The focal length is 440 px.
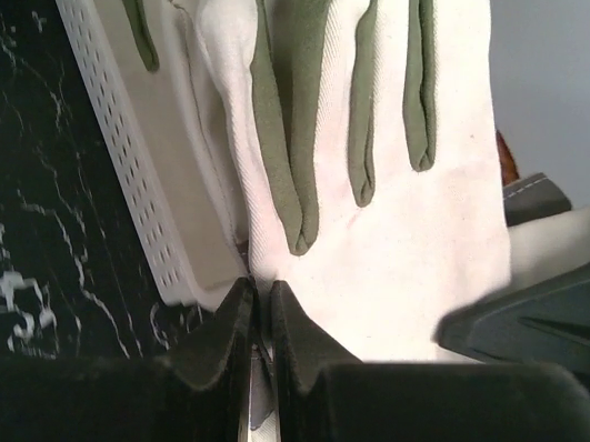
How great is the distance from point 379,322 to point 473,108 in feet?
0.312

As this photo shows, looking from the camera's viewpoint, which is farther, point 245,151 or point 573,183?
point 573,183

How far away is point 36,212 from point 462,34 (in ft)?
0.871

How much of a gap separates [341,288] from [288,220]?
0.043 m

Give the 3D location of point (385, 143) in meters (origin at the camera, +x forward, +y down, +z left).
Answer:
(0.165, -0.029, -0.033)

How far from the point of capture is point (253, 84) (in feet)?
0.404

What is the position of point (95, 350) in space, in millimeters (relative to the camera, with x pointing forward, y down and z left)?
(274, 85, 131)

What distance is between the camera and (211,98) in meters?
0.130

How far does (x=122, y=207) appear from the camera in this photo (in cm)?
31.0

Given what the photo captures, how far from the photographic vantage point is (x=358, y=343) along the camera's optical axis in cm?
17.8

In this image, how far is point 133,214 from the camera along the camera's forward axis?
29.7 centimetres

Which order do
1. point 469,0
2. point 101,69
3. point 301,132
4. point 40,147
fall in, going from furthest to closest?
point 40,147 > point 101,69 > point 469,0 > point 301,132

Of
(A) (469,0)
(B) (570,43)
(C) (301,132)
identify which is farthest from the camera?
(B) (570,43)

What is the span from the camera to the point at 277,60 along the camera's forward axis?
0.455 feet

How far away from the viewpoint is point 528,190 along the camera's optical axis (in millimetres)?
215

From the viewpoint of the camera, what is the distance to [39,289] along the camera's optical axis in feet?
0.872

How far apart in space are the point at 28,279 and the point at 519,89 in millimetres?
643

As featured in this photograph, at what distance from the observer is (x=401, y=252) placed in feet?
0.602

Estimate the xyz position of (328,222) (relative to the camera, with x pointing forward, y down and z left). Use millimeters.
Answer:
(158, 1, -12)

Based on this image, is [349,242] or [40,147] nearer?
[349,242]

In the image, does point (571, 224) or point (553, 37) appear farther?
point (553, 37)

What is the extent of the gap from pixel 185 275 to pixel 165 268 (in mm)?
36

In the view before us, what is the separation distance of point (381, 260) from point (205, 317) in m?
0.186
